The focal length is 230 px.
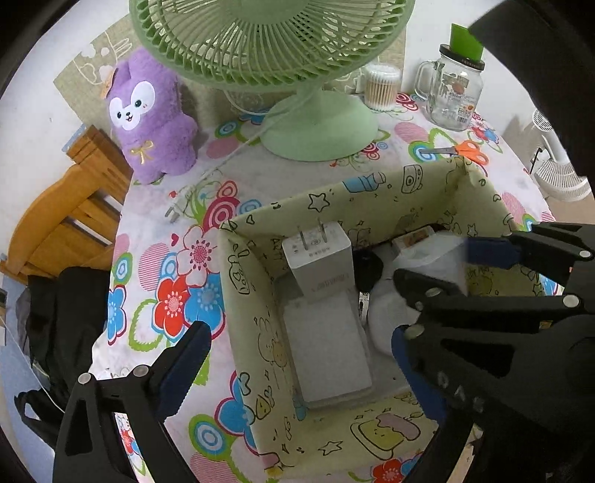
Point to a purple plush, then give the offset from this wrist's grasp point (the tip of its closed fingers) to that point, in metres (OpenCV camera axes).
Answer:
(149,115), offset (-0.201, -0.227, 0.079)

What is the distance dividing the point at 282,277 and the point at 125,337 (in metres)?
0.225

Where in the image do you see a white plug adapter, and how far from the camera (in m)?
(320,256), 0.133 m

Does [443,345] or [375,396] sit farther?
[375,396]

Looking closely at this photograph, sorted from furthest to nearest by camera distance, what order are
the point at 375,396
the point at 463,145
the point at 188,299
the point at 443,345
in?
the point at 463,145 > the point at 188,299 > the point at 375,396 > the point at 443,345

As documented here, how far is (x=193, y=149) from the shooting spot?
298mm

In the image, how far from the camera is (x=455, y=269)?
0.123 metres

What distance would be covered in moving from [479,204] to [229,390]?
26.7 cm

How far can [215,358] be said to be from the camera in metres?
0.196

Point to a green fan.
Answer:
(320, 123)

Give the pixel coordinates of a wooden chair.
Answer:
(63, 223)

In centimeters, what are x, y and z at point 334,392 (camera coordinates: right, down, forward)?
(2.4, 9.3, 13.9)

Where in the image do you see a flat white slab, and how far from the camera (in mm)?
(327, 346), 152 mm

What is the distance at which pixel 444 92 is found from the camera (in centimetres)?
21.6

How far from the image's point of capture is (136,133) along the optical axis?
218 mm

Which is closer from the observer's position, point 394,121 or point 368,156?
point 368,156

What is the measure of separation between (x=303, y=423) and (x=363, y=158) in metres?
0.287

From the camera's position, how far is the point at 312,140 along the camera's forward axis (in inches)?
10.44

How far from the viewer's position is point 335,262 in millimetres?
138

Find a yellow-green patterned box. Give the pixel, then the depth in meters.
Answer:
(372, 193), 0.134 meters

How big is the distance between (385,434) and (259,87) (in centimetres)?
27.4

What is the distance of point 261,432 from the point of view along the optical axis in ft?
0.283

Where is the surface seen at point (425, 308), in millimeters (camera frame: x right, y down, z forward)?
(52, 21, 83)
